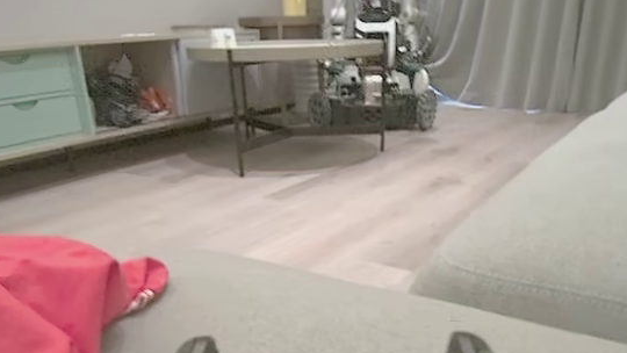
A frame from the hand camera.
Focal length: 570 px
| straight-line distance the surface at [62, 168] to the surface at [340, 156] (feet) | 3.7 |
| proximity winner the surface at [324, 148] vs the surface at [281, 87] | surface at [324, 148] |
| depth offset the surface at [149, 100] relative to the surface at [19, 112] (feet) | 1.7 |
